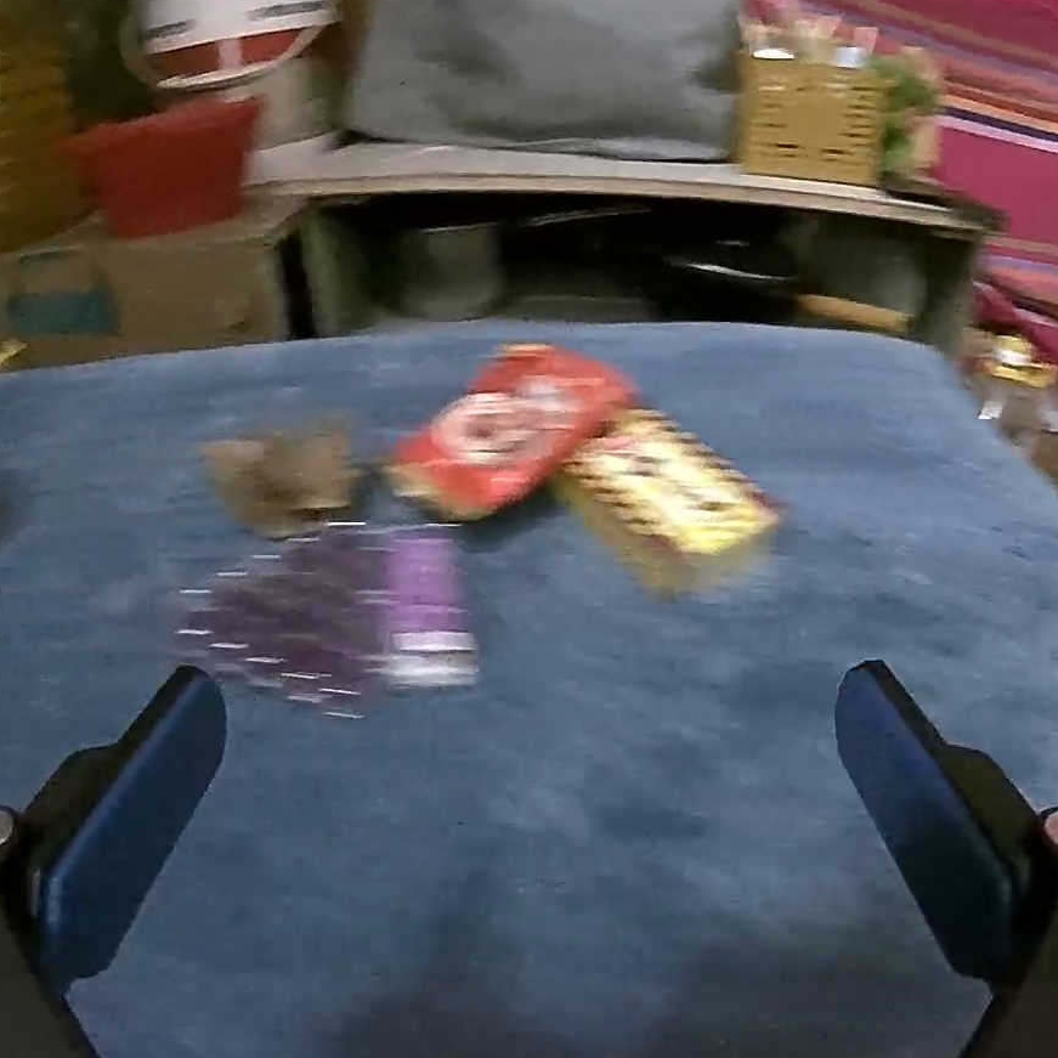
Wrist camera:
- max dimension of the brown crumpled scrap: 2.4 inches.
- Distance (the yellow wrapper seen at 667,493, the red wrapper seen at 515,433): 2.8 inches.
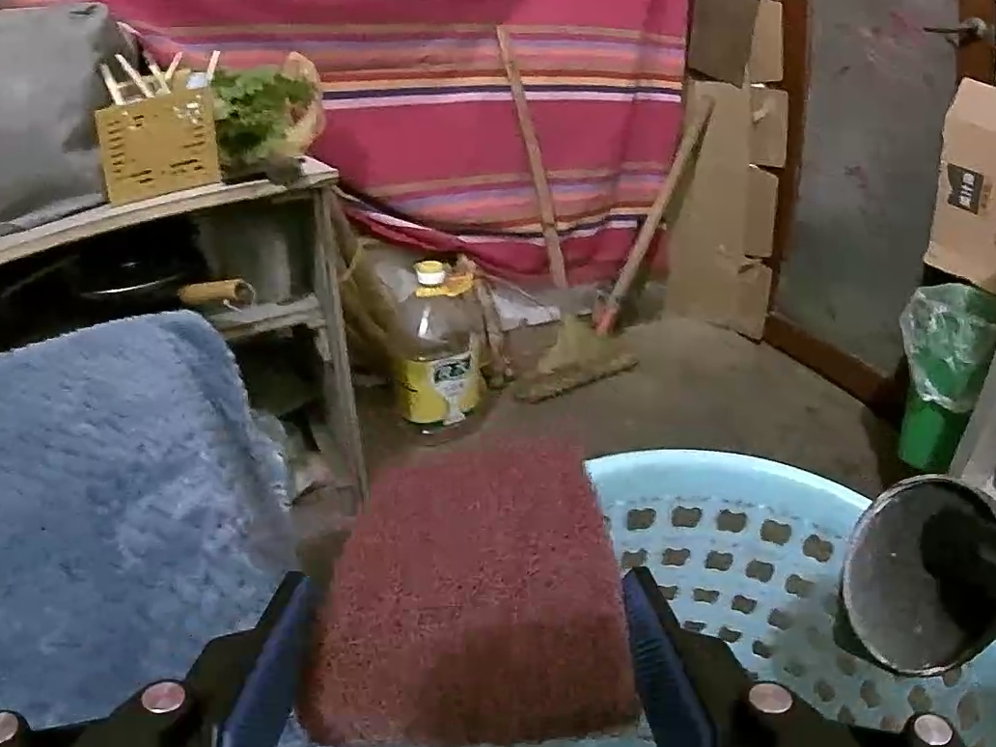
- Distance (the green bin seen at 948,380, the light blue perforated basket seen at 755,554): 29.3 inches.
